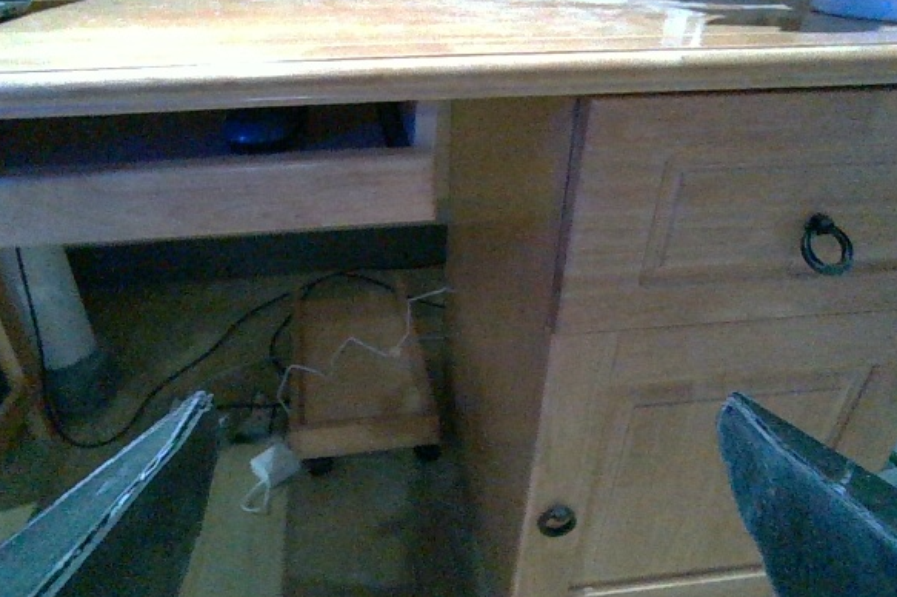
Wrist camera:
To bring the tool in line with the mouse at x=259, y=130, nudge it left.
The z-distance from the camera to the mouse at x=259, y=130 is 39.0 cm.
